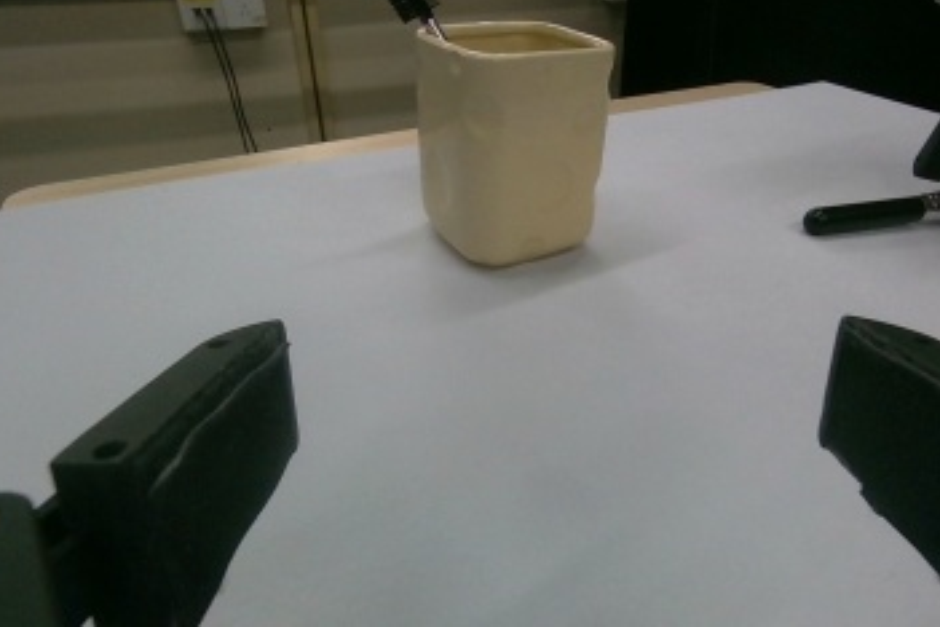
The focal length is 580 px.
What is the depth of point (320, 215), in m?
0.360
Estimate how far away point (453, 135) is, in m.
0.274
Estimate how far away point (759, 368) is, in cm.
25.2
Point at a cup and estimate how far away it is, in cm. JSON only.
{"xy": [515, 100], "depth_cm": 25.7}
